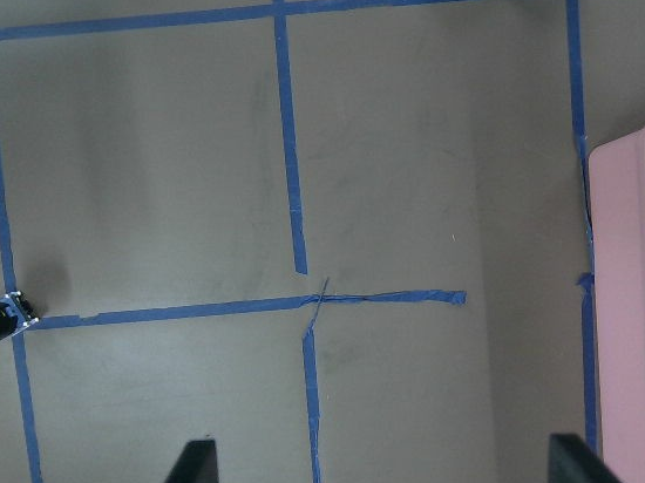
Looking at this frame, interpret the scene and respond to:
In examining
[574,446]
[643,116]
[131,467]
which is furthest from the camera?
[131,467]

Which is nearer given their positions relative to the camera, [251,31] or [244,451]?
[251,31]

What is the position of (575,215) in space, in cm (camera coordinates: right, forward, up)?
(21.1, 44.4, 2.2)

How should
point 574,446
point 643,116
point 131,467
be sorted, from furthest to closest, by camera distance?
point 131,467, point 643,116, point 574,446

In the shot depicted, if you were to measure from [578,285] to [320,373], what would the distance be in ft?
0.758

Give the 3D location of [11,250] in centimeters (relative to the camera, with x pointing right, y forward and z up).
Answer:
(-26.0, 46.2, -0.7)

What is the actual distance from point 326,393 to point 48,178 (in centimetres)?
29.3

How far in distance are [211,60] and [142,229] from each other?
15.0 cm

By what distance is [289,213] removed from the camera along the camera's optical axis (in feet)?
1.486

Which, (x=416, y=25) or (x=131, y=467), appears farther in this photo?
(x=131, y=467)

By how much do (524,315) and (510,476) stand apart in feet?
0.469

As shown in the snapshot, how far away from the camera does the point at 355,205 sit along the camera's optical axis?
451mm

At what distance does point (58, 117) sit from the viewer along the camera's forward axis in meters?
0.452

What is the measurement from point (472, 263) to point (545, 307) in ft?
0.243

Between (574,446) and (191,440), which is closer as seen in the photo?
(574,446)

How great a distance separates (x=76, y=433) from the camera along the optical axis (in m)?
0.475

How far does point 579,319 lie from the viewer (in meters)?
0.451

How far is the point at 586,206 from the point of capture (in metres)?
0.443

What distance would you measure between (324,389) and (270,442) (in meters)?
0.066

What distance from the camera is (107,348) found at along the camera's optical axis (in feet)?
1.533

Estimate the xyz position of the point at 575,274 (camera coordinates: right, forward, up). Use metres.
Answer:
(0.213, 0.448, -0.028)

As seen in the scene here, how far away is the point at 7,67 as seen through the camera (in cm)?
45.0

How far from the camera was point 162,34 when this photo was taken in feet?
1.457
